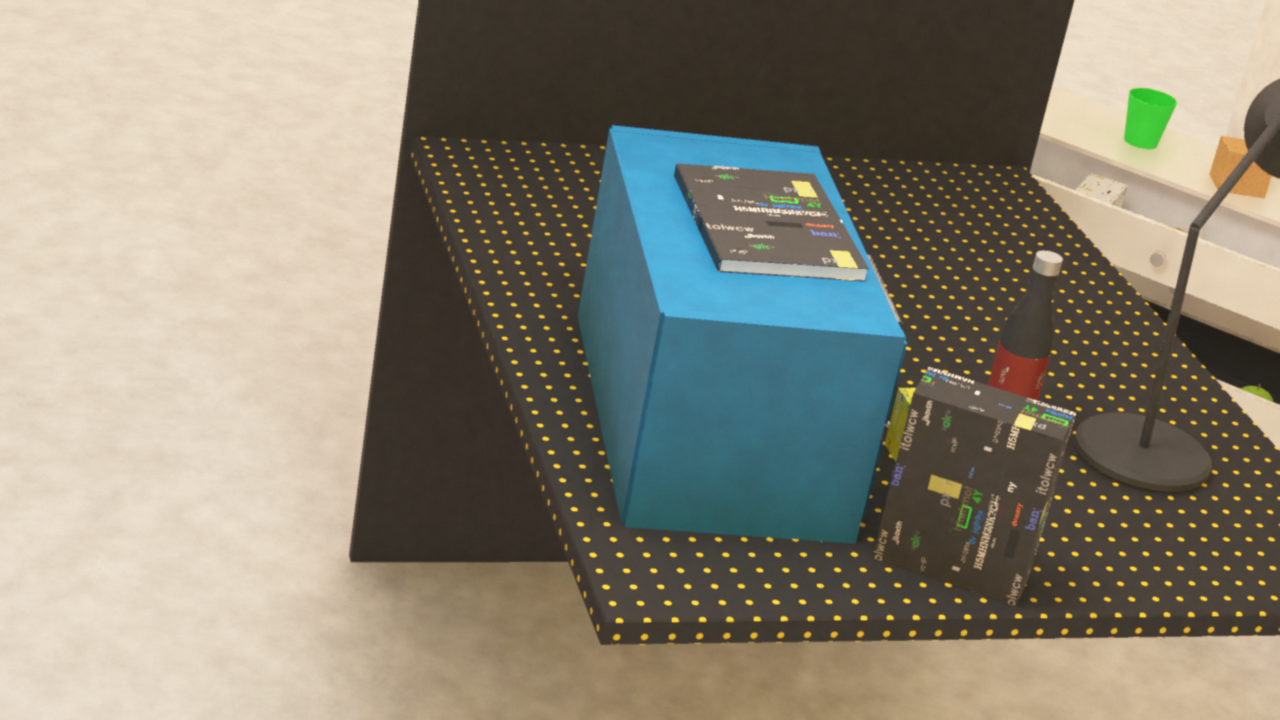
Question: distance from camera to the bottle located at (1028, 333) (centimetres)?
Answer: 270

Question: Tell me the distance from the viewpoint to the book located at (769, 223). Answer in centimetres.
Answer: 256

Question: Tell me if the box located at (972, 485) is nearer to the camera than 370 centimetres. Yes or no?
Answer: yes

Question: Find the distance between point (944, 549) and the camera. Answer in centimetres.
Answer: 246

